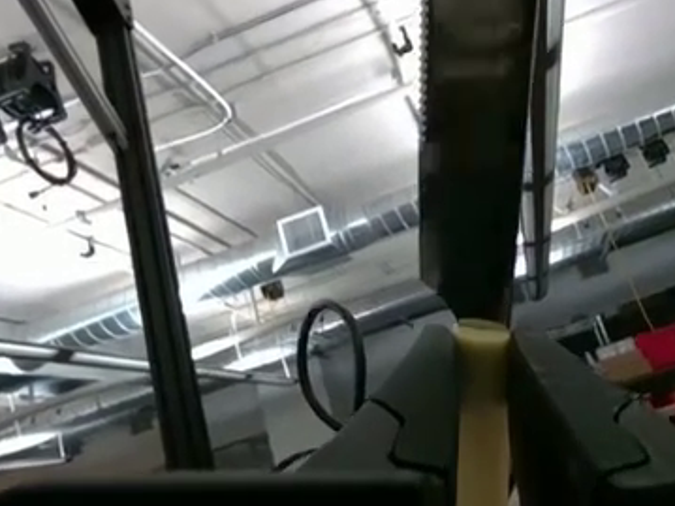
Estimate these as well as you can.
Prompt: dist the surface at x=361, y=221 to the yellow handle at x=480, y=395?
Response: 375 centimeters

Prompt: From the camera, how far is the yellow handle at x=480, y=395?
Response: 9 centimeters

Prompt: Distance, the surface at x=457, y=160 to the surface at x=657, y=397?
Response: 222 centimeters

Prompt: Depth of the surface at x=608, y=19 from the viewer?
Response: 295 centimeters

